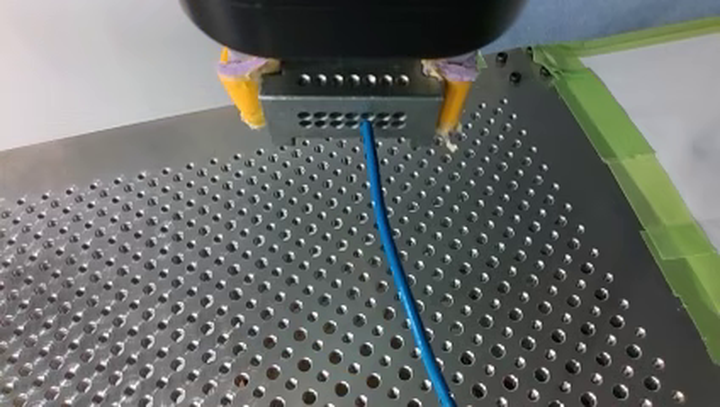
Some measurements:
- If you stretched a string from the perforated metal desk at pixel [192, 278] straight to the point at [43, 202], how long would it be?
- The distance is about 6.2 in.
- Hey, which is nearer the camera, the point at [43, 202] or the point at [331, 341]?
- I'd say the point at [331, 341].
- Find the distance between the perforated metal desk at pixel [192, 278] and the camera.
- 14.5 in or so.
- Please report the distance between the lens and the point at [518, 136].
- Maybe 16.9 in.
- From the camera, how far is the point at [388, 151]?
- Around 16.9 in.
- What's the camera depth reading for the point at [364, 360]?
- Roughly 12.8 in from the viewpoint.
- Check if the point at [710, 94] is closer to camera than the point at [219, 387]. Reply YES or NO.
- NO
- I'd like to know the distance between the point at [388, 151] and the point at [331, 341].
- Just about 6.6 in.
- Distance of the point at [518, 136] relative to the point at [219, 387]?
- Around 11.8 in, point to point.
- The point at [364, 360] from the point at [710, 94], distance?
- It's about 15.1 in.
